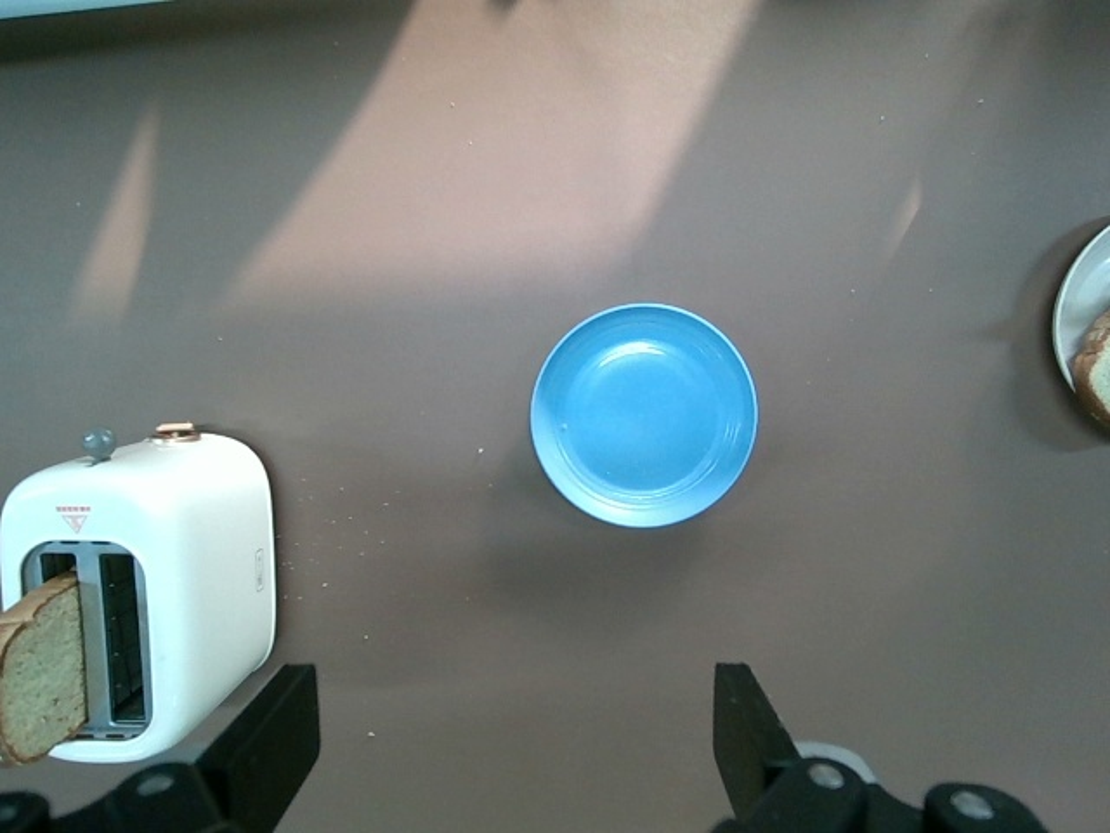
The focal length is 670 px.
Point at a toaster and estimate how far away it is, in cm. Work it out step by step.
Location: (160, 521)
Endpoints: (105, 451), (195, 724)
Size in the image = sqrt((195 - 105)^2 + (724 - 451)^2) = 287 px
True size ≈ 21.7 cm
Depth = focal length * true size / size in the image = 670 * 21.7 / 287 = 50.7 cm
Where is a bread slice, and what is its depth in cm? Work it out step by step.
Location: (44, 712)
Endpoints: (43, 583), (43, 755)
Size in the image = 755 - 583 = 172 px
True size ≈ 11.3 cm
Depth = focal length * true size / size in the image = 670 * 11.3 / 172 = 44.0 cm
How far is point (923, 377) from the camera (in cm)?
60.9
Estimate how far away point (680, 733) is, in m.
0.654
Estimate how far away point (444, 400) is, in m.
0.617
